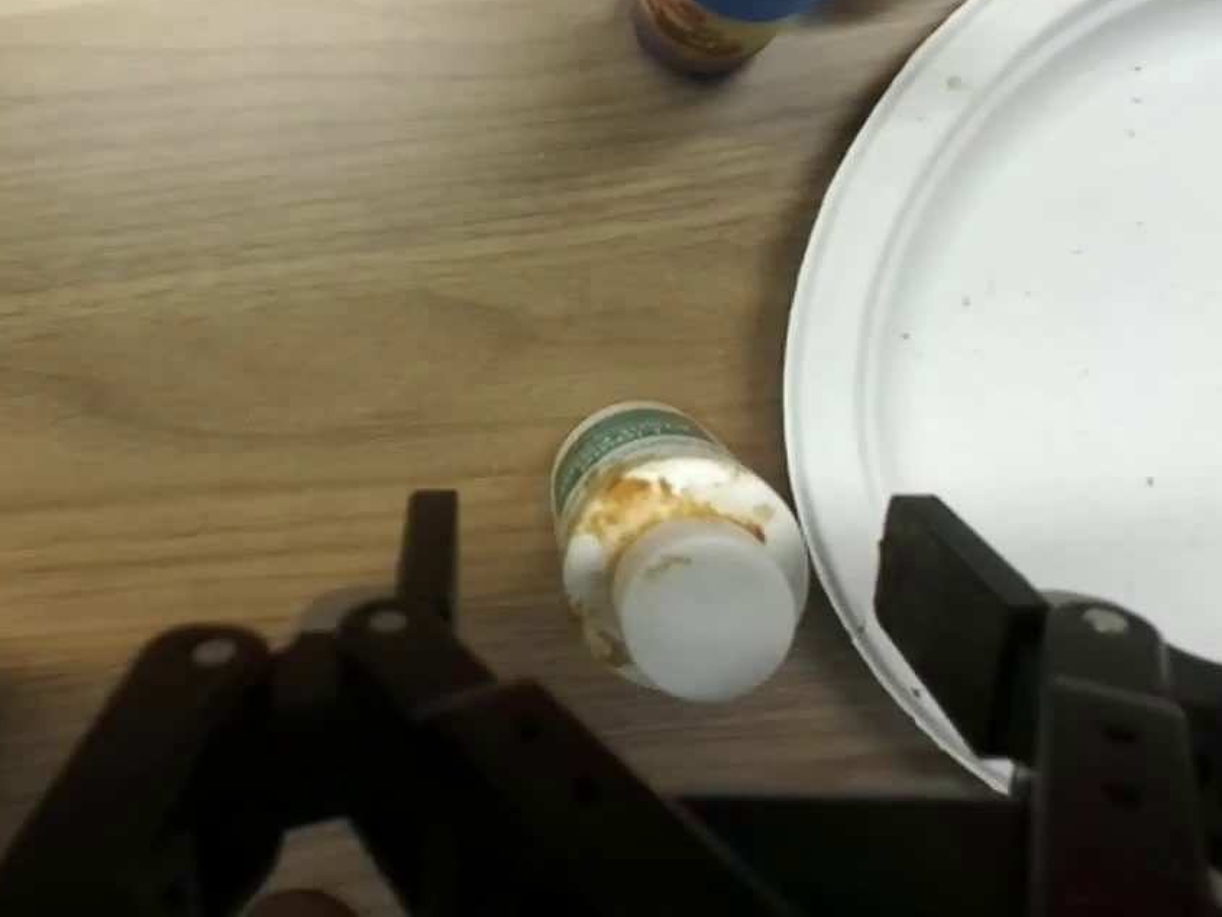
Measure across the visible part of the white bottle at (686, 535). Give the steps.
Real size ≈ 4.0 cm
Endpoints: (589, 645), (747, 468)
Size in the image = √((747 − 589)² + (645 − 468)²) = 237 px
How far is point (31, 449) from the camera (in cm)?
25.6
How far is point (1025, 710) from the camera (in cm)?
12.4
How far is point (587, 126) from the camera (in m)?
0.243
